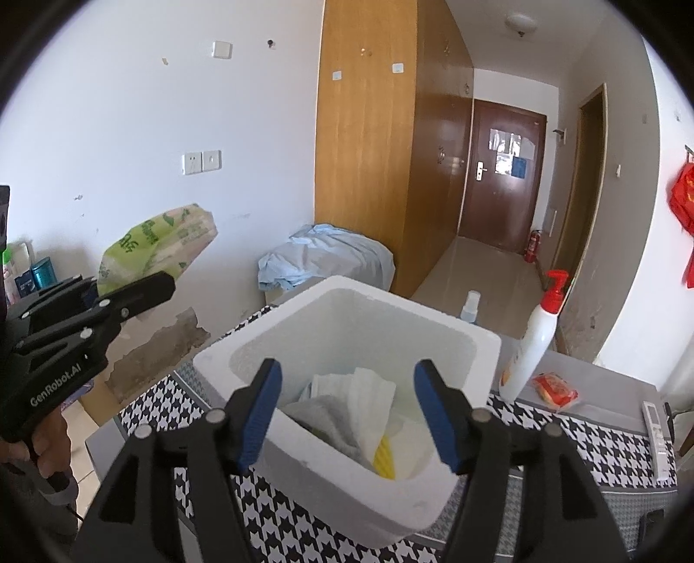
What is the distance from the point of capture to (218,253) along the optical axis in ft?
3.576

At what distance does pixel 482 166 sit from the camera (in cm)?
291.5

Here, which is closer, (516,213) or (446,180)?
(446,180)

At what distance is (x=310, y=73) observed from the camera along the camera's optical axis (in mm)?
1092

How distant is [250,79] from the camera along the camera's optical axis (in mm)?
836

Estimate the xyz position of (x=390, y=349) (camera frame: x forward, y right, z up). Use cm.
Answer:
(25.1, 4.1, -5.3)

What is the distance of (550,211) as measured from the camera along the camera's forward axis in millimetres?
2422

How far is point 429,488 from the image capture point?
9.6cm

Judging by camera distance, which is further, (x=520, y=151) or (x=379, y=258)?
(x=520, y=151)

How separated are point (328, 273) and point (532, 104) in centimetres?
354.7

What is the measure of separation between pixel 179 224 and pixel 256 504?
0.261m

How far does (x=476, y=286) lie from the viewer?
2.234 metres

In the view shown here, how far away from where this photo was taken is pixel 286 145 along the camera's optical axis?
1196 millimetres

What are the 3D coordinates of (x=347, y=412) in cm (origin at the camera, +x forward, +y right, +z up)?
(23.1, 0.0, -10.9)

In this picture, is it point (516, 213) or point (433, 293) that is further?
point (516, 213)

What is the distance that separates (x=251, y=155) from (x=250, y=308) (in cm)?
78.8

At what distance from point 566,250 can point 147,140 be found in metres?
3.100
